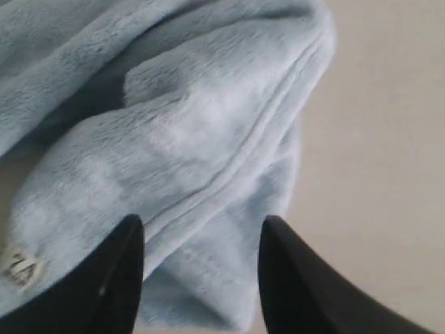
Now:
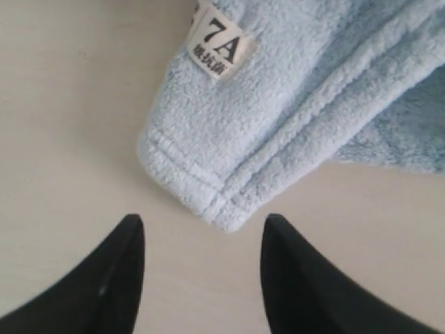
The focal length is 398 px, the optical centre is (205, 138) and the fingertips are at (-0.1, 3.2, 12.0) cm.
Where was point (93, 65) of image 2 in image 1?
out of view
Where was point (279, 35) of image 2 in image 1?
[61, 261]
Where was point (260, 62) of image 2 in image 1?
[49, 278]
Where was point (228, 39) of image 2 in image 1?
[27, 265]
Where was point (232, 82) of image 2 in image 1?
[33, 290]
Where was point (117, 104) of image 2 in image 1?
out of view
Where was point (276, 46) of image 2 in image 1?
[59, 268]
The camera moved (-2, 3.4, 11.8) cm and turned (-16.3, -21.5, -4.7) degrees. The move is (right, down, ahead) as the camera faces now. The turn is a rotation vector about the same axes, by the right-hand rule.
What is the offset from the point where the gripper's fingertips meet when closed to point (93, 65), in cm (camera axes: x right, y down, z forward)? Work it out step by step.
Match in image 1: out of view, so can't triangulate
Depth ~ 19.3 cm
Right of the camera = (x - centre x) * depth / focal length = (93 - 205) * 19.3 / 398 = -5.4 cm
Down from the camera = (y - centre y) * depth / focal length = (65 - 138) * 19.3 / 398 = -3.5 cm
Offset = (right, down, depth) - fingertips = (-5.4, -3.5, 19.3) - (-0.1, 3.2, 12.0) = (-5.3, -6.7, 7.3) cm
Between the fingers? no
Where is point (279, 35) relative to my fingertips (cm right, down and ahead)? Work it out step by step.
Match in image 1: (61, 261)
Lens distortion: small
With the camera's turn undone = (61, 261) rotated by (16.3, 21.5, 4.7) degrees = (215, 134)
Disparity in y = 134 - 35 = 99 px
Pixels from centre = 134 - 138 = -4 px
Depth = (focal length * move down - pixels from centre * move ahead) / disparity = (398 * 3.4 - (-4) * 11.8) / 99 = (1353.2 - (-47.2)) / 99 = 1400.4 / 99 = 14.1 cm
Right of the camera = (x - centre x) * depth / focal length = (279 - 205) * 14.1 / 398 = 2.6 cm
Down from the camera = (y - centre y) * depth / focal length = (35 - 138) * 14.1 / 398 = -3.6 cm
Offset = (right, down, depth) - fingertips = (2.6, -3.6, 14.1) - (-0.1, 3.2, 12.0) = (2.7, -6.8, 2.1) cm
Between the fingers? no
